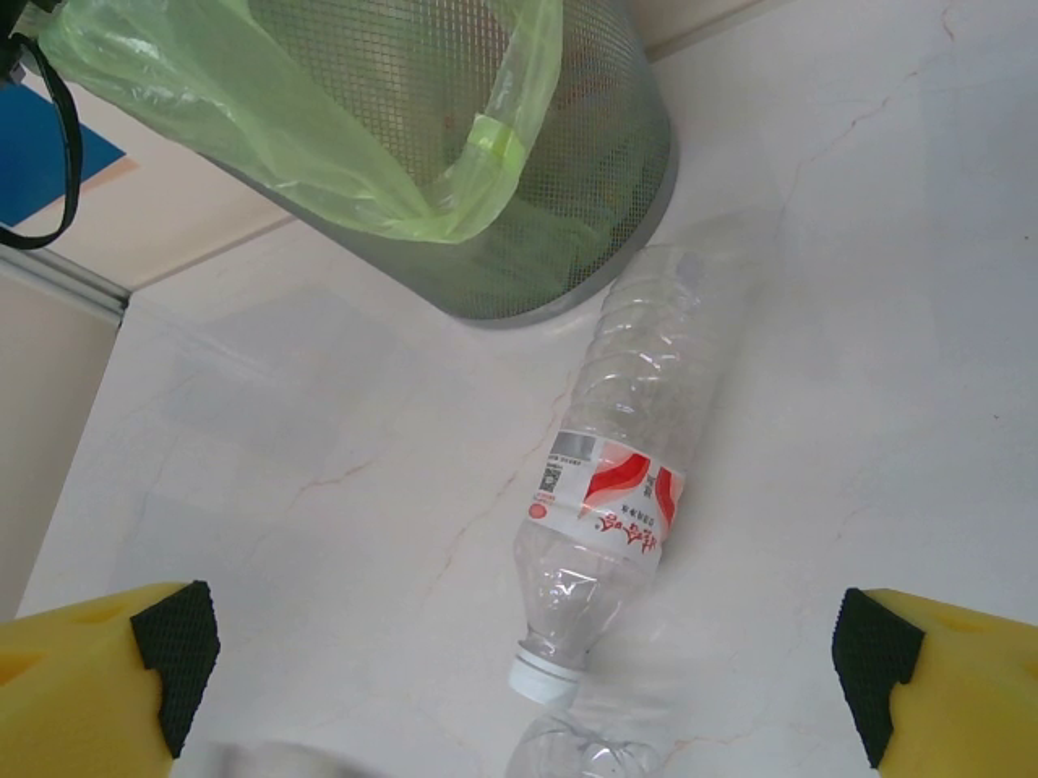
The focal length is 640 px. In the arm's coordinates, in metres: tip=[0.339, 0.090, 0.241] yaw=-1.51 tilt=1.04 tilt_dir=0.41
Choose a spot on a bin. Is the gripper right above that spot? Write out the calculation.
Bin: at (600, 179)
Spot straight below the gripper: (799, 683)
Error right in the image: about -0.045 m
Error up in the image: about 0.251 m
Image right, in the arm's axes = (cos(yaw), sin(yaw)) = (cos(-1.51), sin(-1.51)) = (0.061, -0.998)
Image up, in the arm's axes = (-sin(yaw), cos(yaw)) = (0.998, 0.061)
Move = error right * image right + error up * image up = -0.045 * (0.061, -0.998) + 0.251 * (0.998, 0.061) = (0.248, 0.060) m
New position = tip + move = (0.339, 0.090) + (0.248, 0.060) = (0.587, 0.150) m
Distance to move = sqrt(0.248^2 + 0.060^2) = 0.255 m
Lined up (within 0.02 m)? 0.255 >= 0.02, so no
